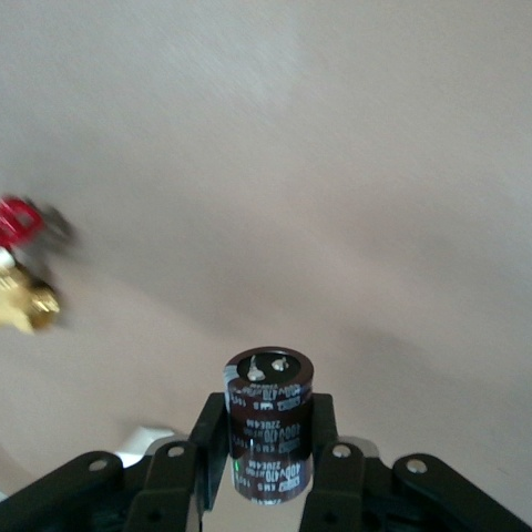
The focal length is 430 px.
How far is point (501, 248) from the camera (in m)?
0.205
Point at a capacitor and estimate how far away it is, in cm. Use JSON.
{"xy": [266, 379], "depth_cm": 14.1}
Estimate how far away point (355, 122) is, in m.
0.200
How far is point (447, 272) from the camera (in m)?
0.212
